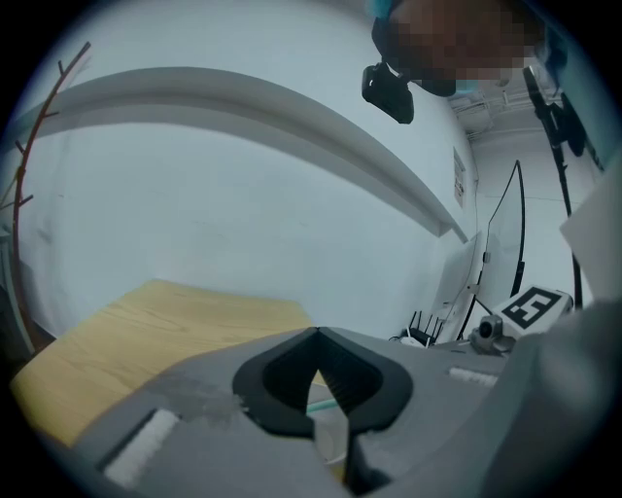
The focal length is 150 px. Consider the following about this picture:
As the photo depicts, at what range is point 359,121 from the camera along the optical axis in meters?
0.45

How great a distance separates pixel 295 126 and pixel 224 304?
736 millimetres

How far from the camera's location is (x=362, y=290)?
2.551 feet

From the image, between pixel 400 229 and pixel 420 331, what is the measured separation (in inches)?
36.53

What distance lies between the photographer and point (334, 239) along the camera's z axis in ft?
2.16

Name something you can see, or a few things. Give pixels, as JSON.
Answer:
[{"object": "cup wall", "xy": [330, 433]}]

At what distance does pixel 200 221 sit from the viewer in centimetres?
43.7

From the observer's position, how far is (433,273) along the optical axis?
107.7 cm

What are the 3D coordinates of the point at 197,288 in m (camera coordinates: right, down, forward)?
(-0.429, 0.140, 0.454)

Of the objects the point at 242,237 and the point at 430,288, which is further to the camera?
the point at 430,288

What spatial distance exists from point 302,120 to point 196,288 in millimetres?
779

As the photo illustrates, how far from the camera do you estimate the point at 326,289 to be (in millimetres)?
678

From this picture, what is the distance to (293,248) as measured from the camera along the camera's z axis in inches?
23.16

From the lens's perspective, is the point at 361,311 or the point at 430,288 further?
the point at 430,288

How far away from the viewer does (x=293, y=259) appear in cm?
59.5

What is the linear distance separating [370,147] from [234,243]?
701 millimetres

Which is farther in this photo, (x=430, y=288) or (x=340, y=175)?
(x=430, y=288)

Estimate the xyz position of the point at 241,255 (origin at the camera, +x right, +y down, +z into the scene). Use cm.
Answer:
(-26.7, 1.7, 51.2)
